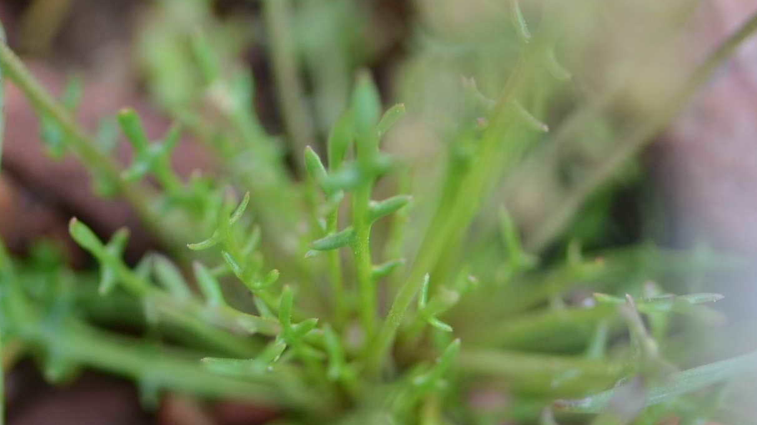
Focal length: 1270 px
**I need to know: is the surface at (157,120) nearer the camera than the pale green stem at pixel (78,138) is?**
no

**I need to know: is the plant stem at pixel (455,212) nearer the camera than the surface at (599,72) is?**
yes

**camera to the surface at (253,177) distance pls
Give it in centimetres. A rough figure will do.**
I'd say 9 cm.

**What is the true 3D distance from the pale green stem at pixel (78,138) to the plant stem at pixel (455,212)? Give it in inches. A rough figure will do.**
Somewhere around 1 in.

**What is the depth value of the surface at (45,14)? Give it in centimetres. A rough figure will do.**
Roughly 12 cm.

